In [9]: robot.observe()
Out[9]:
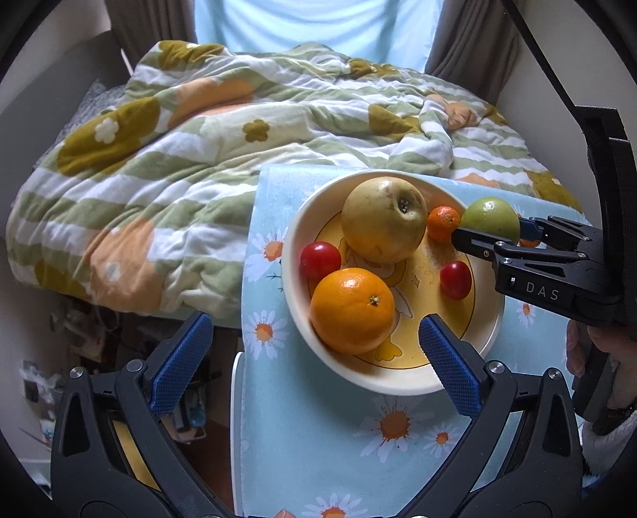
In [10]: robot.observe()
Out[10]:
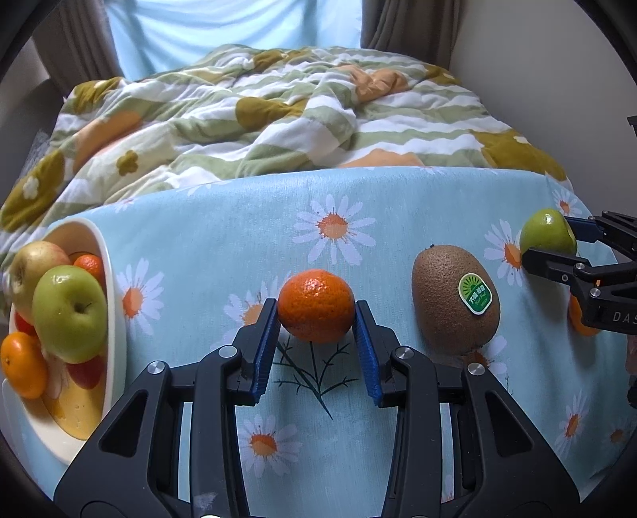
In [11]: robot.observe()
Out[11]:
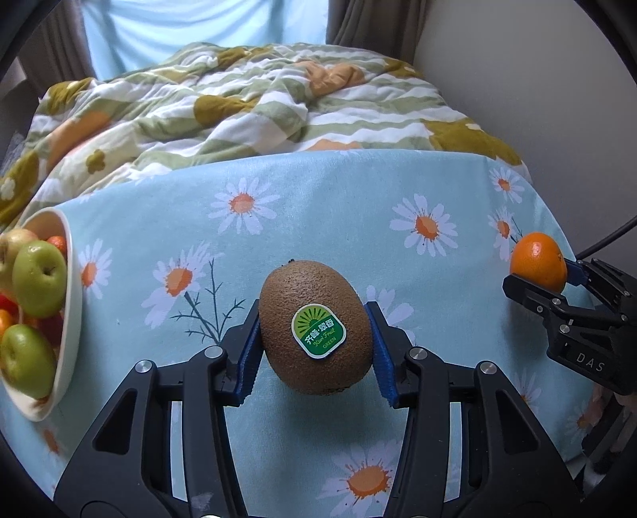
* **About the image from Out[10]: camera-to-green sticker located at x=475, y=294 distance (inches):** 4.0
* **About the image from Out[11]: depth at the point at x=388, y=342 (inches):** 3.4
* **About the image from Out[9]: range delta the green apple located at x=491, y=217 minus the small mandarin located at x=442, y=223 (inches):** -2.0
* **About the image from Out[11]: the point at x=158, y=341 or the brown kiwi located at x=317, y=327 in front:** brown kiwi located at x=317, y=327
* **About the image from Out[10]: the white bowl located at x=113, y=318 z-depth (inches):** 3.7
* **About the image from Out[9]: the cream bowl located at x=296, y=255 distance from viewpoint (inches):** 7.3
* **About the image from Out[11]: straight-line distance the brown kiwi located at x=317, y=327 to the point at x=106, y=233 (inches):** 8.0
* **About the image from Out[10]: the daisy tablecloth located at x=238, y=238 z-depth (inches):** 6.2
